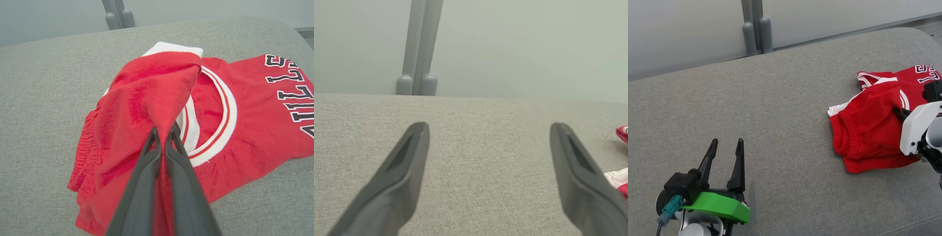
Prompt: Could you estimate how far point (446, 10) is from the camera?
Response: Depth: 67.6 cm.

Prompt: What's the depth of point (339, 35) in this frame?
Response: Around 61.1 cm.

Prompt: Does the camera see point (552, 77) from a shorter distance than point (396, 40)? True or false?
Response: False.

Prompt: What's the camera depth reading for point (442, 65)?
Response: Looks like 75.1 cm.

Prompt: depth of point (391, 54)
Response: Roughly 67.7 cm.

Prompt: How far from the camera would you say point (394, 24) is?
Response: Approximately 64.2 cm.

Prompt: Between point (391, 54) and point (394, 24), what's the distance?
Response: ~6.8 cm

